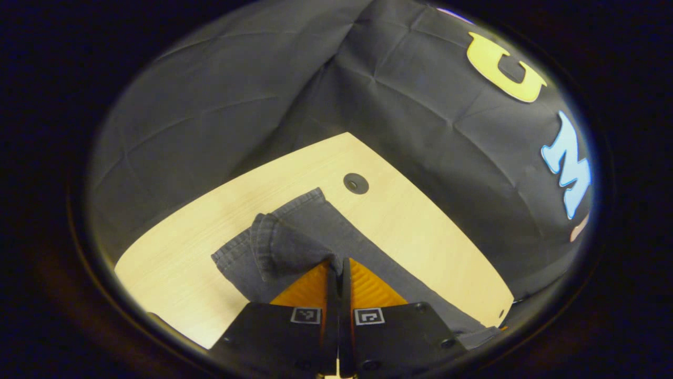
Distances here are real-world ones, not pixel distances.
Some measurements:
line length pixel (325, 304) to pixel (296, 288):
25 mm
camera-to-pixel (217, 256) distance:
177 mm
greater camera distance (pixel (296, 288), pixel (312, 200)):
Pixel (312, 200)
